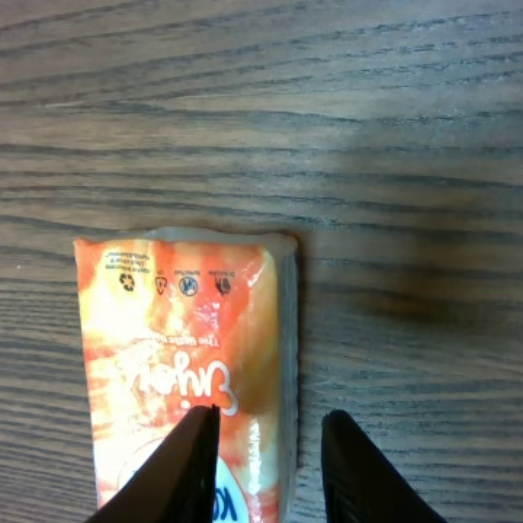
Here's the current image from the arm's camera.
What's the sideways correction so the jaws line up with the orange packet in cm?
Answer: 2cm to the left
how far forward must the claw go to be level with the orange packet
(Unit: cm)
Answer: roughly 3cm
